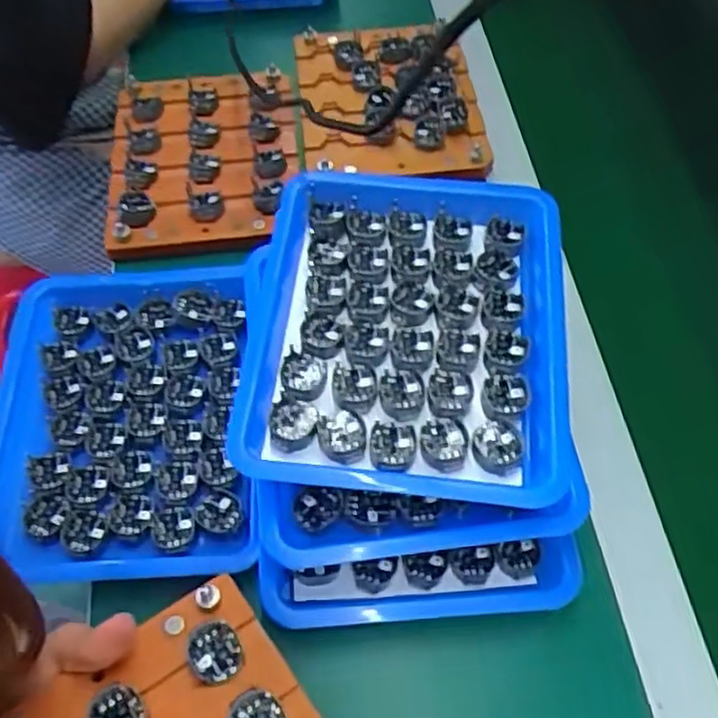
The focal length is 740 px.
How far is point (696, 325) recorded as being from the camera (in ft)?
1.785

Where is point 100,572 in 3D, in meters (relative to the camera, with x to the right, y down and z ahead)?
(-0.142, 0.117, 0.404)

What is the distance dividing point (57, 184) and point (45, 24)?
0.648ft

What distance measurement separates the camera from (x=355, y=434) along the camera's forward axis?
0.391 metres

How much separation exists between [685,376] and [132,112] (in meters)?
0.494

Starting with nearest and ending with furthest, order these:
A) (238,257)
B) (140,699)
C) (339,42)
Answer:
1. (140,699)
2. (238,257)
3. (339,42)

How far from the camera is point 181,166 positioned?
58.0 cm

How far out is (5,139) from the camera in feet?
2.390

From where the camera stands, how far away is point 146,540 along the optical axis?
1.400 ft

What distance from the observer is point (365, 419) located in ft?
1.299

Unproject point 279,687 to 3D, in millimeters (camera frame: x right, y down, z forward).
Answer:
(-37, 154, 345)

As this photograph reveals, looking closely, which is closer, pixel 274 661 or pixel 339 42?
pixel 274 661

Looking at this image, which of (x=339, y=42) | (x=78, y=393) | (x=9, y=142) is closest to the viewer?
(x=78, y=393)

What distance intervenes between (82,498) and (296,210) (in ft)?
0.721

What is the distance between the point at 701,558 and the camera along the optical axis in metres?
0.658

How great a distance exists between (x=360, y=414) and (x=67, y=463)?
191 mm

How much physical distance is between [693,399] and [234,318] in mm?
368

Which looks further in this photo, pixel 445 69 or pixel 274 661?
pixel 445 69

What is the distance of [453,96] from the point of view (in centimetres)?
60.1

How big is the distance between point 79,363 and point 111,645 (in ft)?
0.690

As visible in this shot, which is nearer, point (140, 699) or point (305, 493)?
point (140, 699)

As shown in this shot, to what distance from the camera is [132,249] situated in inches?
21.18

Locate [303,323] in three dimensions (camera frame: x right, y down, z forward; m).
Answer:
(-0.032, -0.020, 0.423)
